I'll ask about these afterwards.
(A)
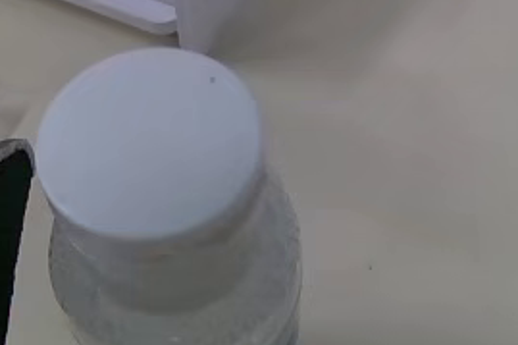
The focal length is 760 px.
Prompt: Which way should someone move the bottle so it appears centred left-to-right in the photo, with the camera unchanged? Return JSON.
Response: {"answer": "right"}

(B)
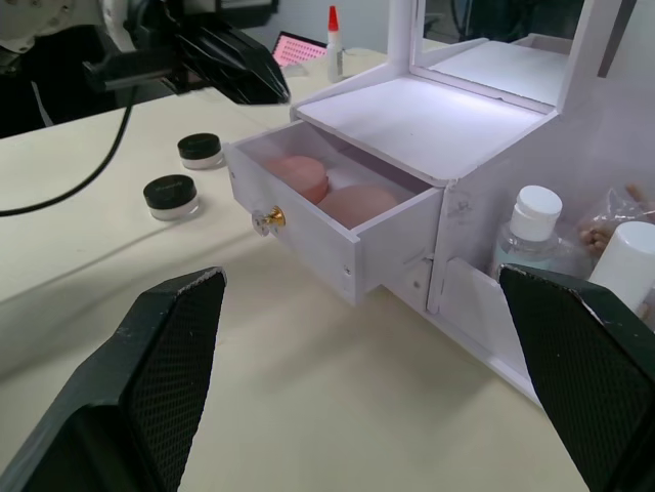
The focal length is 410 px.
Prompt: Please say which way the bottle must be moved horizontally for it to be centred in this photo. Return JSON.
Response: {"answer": "left"}

